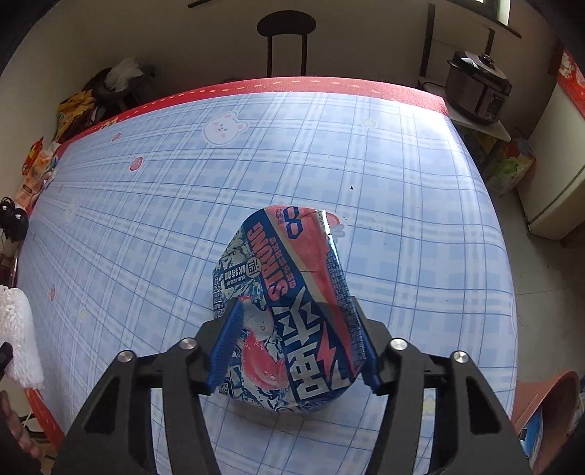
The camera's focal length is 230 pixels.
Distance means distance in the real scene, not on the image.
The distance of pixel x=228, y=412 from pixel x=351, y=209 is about 17.2 centimetres.
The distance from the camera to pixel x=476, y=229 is 12.8 centimetres.
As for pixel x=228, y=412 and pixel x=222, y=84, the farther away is pixel x=222, y=84.
